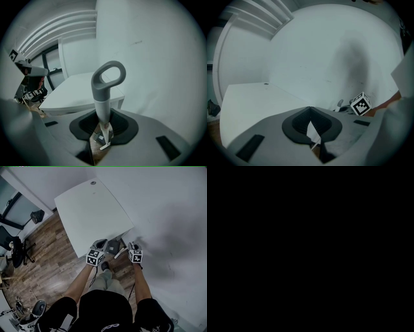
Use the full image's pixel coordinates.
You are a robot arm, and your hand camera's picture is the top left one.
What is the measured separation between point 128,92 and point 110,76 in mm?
260

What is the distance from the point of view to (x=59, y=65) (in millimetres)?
1292

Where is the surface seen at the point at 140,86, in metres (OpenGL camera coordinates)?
(0.136, -0.009, -0.156)

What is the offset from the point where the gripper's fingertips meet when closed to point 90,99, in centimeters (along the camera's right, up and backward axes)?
(-7.2, -3.8, -16.2)

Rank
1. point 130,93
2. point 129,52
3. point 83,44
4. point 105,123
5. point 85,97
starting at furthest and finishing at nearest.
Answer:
point 83,44
point 85,97
point 130,93
point 129,52
point 105,123

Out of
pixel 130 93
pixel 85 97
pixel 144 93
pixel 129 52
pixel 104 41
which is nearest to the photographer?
pixel 144 93

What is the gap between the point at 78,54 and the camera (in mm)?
1108

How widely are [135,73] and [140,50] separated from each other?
0.088 metres

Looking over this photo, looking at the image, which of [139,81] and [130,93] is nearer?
[139,81]

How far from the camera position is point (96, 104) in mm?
78

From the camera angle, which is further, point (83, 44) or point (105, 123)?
point (83, 44)

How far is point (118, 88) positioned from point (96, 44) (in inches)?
53.43

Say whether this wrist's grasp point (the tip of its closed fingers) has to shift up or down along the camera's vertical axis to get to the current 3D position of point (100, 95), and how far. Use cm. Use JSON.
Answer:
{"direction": "up", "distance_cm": 3.7}

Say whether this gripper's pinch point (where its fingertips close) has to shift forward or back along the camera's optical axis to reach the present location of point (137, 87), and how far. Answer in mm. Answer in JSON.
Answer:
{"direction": "forward", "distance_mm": 63}

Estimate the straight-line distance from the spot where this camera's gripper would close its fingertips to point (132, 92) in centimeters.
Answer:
16.9

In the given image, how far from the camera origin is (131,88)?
8.28 inches

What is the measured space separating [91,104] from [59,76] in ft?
6.527

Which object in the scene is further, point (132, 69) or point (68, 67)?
point (68, 67)

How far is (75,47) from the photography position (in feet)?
3.302

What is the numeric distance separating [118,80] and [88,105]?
24.1 centimetres

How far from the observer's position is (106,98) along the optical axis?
0.240 feet

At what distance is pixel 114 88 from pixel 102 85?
292 mm

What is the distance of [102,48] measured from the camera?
22.92 inches

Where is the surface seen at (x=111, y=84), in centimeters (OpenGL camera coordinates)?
(1.0, -0.1, -6.6)

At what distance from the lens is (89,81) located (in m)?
0.512

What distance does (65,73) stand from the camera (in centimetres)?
121.3

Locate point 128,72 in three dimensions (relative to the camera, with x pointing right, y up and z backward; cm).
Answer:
(11.6, 5.3, -21.2)
